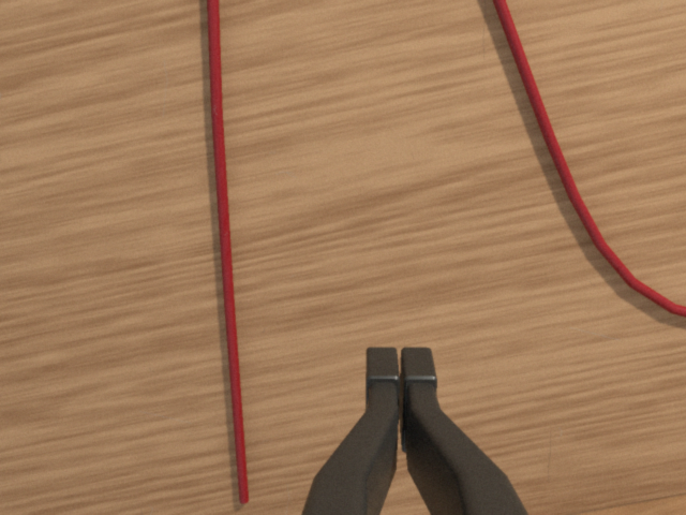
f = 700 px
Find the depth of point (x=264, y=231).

23.4 centimeters.

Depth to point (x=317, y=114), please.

22.2 centimeters.

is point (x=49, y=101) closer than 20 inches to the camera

Yes.

